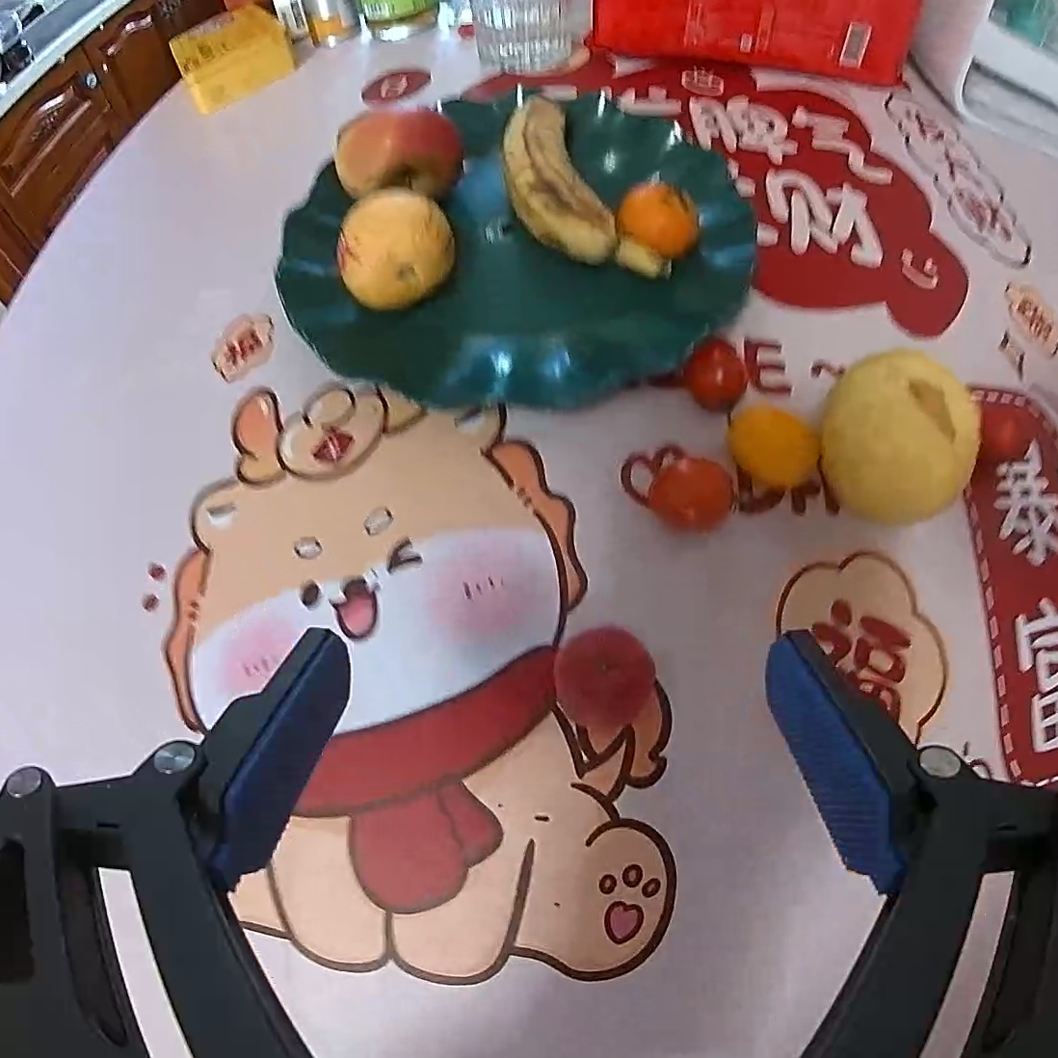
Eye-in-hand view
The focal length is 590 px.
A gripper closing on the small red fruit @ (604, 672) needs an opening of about 0.033 metres.
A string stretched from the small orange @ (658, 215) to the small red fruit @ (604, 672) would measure 0.200 metres.
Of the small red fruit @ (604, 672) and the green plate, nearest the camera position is the small red fruit.
